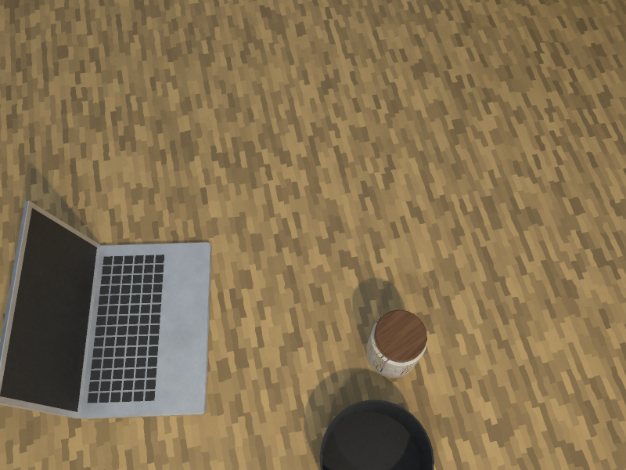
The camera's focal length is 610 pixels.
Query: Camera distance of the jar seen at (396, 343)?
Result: 0.947 meters.
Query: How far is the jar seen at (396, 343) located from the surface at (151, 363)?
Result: I get 0.419 meters.
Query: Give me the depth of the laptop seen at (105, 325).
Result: 1.067 meters, roughly.
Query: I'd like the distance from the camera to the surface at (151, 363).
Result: Estimated at 1.039 meters.
